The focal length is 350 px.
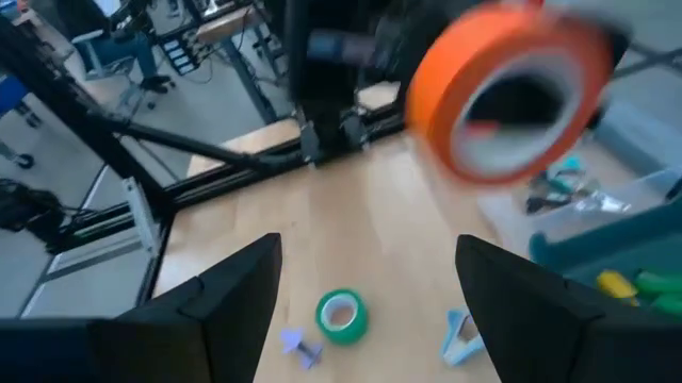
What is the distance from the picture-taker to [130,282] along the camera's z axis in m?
0.597

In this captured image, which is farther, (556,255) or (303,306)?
(303,306)

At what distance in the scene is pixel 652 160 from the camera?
0.388m

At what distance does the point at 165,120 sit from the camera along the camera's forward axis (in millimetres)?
3031

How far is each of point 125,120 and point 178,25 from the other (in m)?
1.516

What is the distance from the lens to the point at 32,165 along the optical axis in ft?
11.605

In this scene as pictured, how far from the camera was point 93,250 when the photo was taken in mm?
705

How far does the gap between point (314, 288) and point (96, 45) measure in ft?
9.214

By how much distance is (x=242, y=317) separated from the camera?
0.245 ft

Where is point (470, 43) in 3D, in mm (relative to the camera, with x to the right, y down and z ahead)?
(41, -46, 108)

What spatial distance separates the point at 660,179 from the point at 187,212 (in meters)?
0.723

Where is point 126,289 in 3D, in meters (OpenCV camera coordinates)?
(-0.366, 0.171, 0.586)

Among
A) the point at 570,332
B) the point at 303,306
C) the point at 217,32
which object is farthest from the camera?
the point at 217,32

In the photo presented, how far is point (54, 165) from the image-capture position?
3.351 m

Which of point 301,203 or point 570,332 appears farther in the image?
point 301,203

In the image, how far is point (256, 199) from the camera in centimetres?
64.7

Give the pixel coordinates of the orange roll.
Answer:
(506, 89)

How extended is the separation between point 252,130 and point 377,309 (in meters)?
2.148
